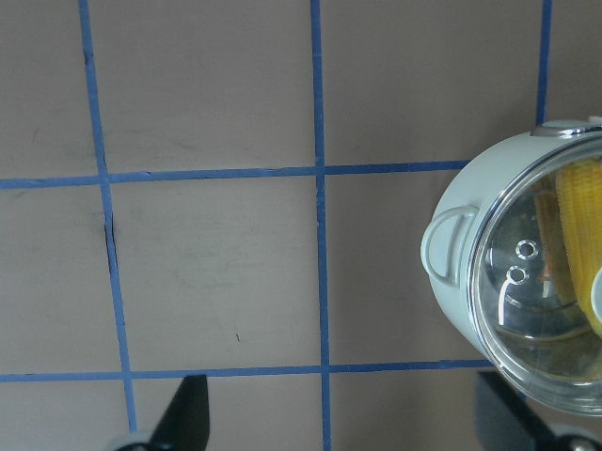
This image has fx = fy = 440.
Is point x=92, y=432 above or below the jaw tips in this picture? Below
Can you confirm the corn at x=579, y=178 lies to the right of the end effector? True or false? True
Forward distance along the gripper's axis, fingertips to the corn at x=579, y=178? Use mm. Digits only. 237
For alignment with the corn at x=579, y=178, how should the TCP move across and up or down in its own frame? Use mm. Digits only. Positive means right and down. (235, -76)
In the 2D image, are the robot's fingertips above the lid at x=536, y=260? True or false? False
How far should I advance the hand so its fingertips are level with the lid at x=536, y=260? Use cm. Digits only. 28.6
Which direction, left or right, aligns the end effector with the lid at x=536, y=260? right
